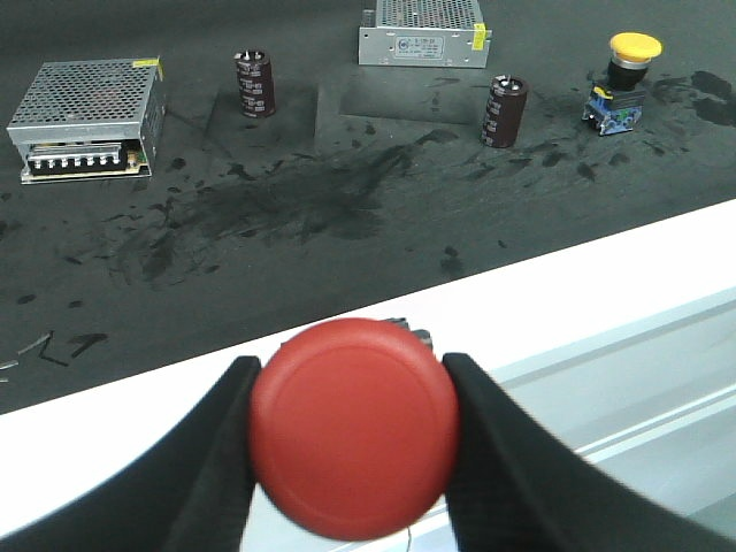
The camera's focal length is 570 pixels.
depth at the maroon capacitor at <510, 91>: 45 centimetres
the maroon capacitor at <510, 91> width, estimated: 3 centimetres
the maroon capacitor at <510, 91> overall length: 6 centimetres
